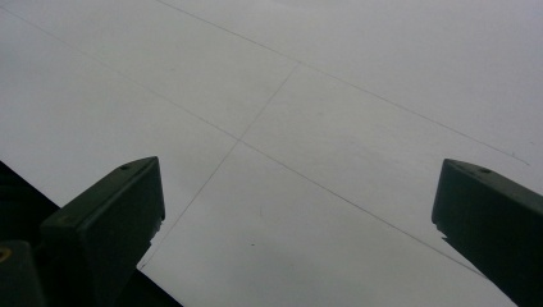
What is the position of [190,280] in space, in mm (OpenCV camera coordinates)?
(-50, 79, 171)

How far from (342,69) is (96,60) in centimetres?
22.1

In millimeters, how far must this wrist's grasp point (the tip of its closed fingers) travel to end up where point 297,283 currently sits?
93

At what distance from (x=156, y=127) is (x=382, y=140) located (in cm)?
17.5

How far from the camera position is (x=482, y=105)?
0.221 metres

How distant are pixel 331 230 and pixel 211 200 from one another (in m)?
0.083

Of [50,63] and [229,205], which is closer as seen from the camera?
[229,205]

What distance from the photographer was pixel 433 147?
0.676 ft

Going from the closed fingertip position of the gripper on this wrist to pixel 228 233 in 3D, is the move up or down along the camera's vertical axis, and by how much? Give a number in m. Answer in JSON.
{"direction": "down", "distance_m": 0.046}

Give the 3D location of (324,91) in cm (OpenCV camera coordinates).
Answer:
(4.4, -5.1, 23.1)

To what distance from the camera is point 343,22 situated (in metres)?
0.266

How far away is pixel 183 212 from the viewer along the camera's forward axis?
19.0cm

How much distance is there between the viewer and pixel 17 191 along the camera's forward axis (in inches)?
7.83

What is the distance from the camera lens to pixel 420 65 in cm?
24.1

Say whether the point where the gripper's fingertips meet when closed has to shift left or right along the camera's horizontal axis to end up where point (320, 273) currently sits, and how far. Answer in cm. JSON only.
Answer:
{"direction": "right", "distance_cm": 2.2}

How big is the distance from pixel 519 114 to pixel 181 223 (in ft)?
0.877

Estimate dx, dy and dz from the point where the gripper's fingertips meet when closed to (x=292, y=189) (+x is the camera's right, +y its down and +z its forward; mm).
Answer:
(6, 19, 83)

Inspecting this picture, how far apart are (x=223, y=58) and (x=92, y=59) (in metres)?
0.120

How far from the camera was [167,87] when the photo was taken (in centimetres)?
23.7

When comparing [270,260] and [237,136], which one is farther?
[237,136]

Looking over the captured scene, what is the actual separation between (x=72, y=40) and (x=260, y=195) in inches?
9.40

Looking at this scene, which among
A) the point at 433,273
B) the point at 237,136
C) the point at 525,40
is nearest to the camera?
the point at 433,273

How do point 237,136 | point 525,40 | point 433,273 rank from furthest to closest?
point 525,40
point 237,136
point 433,273

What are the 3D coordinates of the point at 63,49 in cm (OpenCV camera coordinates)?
(-19.5, -9.8, 25.9)

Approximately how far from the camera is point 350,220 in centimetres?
18.5

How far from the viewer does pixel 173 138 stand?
21.5 centimetres
